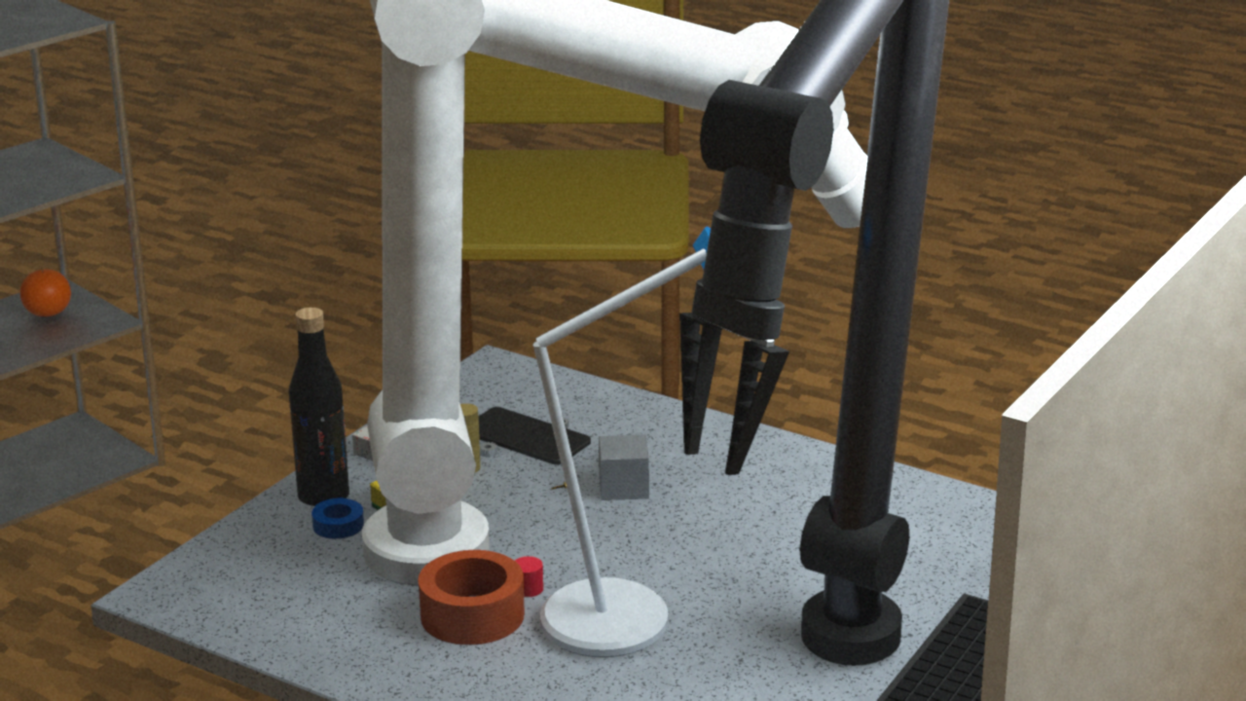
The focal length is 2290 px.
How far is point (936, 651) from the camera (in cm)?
232.0
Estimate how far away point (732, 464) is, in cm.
196.2
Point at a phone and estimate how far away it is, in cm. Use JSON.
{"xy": [527, 434], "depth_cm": 275.2}
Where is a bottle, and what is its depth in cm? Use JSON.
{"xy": [316, 417], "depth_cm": 257.0}
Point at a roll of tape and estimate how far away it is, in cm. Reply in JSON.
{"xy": [338, 518], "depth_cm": 256.1}
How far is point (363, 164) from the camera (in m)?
5.23
